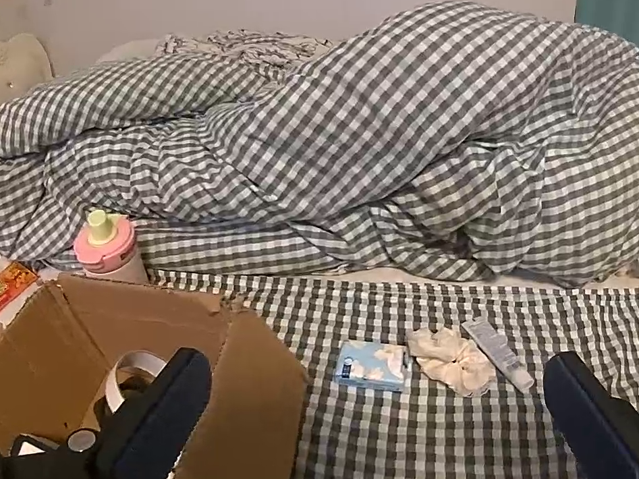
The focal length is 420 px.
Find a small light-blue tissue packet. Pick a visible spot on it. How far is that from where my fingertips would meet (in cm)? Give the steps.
Where the fingertips would meet: at (376, 344), depth ~ 13.1 cm
Small light-blue tissue packet: at (372, 366), depth ~ 42.1 cm
Ahead = object depth - fingertip depth = 42.1 - 13.1 = 29.0 cm
Right of the fingertips ~ -0.4 cm
Down from the fingertips ~ 10.1 cm
Straight-line distance = sqrt(ahead**2 + right**2 + down**2) = sqrt(29.0**2 + (-0.4)**2 + 10.1**2) = 30.7 cm
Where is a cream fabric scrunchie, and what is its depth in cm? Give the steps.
Pixel: (453, 359)
Edges: (428, 377), (472, 341)
Apparent size = sqrt((472 - 428)**2 + (377 - 341)**2) = 57 px
Physical size ~ 6.1 cm
Distance from the camera = focal length * physical size / apparent size = 420 * 6.1 / 57 = 44.9 cm
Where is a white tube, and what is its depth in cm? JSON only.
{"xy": [497, 353], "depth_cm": 44.5}
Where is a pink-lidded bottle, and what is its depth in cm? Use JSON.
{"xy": [106, 247], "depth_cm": 41.5}
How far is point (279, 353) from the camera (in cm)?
33.4
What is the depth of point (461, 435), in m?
0.372
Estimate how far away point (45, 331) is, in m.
0.316
